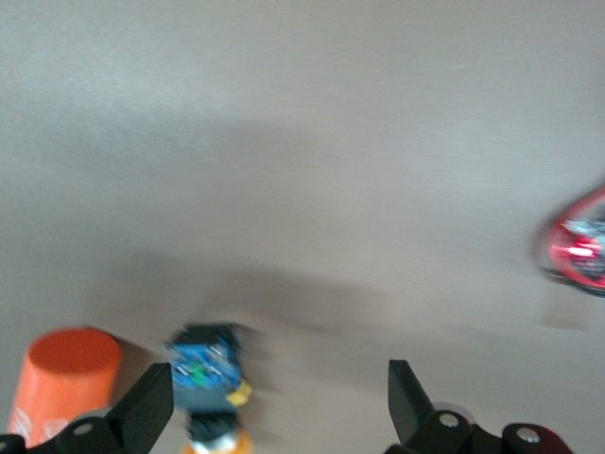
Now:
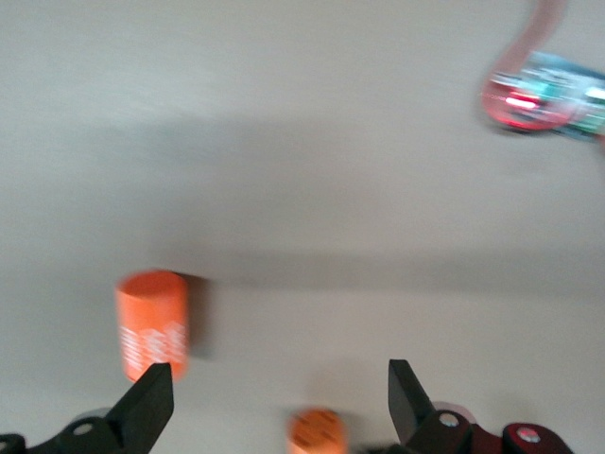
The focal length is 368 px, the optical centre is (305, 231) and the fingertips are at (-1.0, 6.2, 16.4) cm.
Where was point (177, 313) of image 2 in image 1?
[100, 397]
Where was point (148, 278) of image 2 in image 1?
[77, 341]
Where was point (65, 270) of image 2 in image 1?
out of view
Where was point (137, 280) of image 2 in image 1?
[62, 342]
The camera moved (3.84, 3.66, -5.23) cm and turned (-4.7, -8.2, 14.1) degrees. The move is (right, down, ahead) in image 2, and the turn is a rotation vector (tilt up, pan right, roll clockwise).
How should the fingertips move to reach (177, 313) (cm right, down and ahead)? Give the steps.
Match in image 1: (100, 397)
Lens distortion: small
Corrected for the turn = (100, 397) rotated by (4.7, 8.2, -14.1) degrees = (207, 388)
Disparity in y = 388 - 313 = 75 px
Pixels from centre = 388 - 231 = 157 px
Depth = (focal length * move down - pixels from centre * move ahead) / disparity = (368 * 3.66 - 157 * (-5.23)) / 75 = (1346.88 - (-821.11)) / 75 = 2167.99 / 75 = 28.9 cm
Right of the camera = (x - centre x) * depth / focal length = (177 - 305) * 28.9 / 368 = -10.1 cm
Down from the camera = (y - centre y) * depth / focal length = (313 - 231) * 28.9 / 368 = 6.4 cm
Offset = (right, down, depth) - fingertips = (-10.1, 6.4, 28.9) - (-1.0, 6.2, 16.4) = (-9.1, 0.2, 12.5) cm
Between the fingers? no
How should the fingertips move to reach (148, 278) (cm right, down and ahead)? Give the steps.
Match in image 1: (77, 341)
Lens distortion: small
Corrected for the turn = (77, 341) rotated by (4.7, 8.2, -14.1) degrees = (175, 344)
Disparity in y = 344 - 278 = 66 px
Pixels from centre = 344 - 231 = 113 px
Depth = (focal length * move down - pixels from centre * move ahead) / disparity = (368 * 3.66 - 113 * (-5.23)) / 66 = (1346.88 - (-590.99)) / 66 = 1937.87 / 66 = 29.4 cm
Right of the camera = (x - centre x) * depth / focal length = (148 - 305) * 29.4 / 368 = -12.5 cm
Down from the camera = (y - centre y) * depth / focal length = (278 - 231) * 29.4 / 368 = 3.8 cm
Offset = (right, down, depth) - fingertips = (-12.5, 3.8, 29.4) - (-1.0, 6.2, 16.4) = (-11.5, -2.4, 13.0) cm
Between the fingers? no
